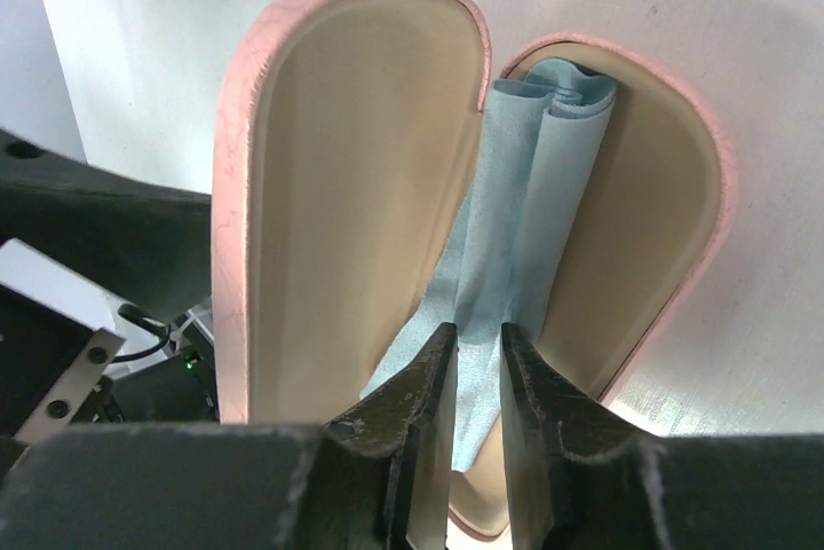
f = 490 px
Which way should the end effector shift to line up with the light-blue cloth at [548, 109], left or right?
right
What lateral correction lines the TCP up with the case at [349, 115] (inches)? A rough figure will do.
left 1
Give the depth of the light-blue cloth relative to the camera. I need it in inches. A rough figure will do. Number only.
4
